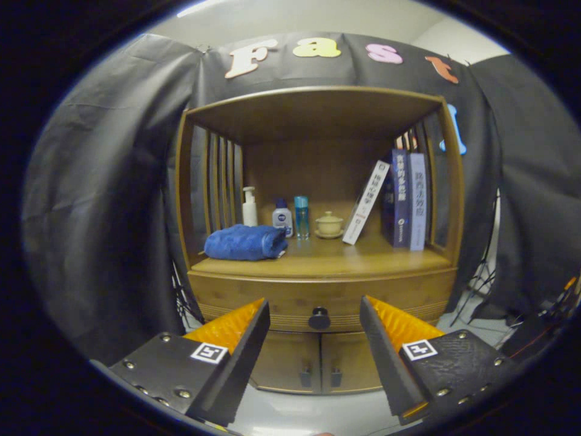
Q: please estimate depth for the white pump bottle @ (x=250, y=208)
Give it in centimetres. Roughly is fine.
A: 59 cm
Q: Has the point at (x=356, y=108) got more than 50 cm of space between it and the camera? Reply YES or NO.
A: NO
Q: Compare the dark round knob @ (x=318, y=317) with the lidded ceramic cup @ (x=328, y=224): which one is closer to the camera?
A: The dark round knob
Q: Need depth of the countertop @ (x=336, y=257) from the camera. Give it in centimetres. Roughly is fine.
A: 39 cm
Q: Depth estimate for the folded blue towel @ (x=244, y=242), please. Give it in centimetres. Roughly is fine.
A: 40 cm
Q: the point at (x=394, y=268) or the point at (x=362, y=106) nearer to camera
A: The point at (x=394, y=268)
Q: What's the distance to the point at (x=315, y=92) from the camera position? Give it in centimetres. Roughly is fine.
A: 30 cm
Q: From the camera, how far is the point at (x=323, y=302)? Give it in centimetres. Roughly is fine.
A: 31 cm
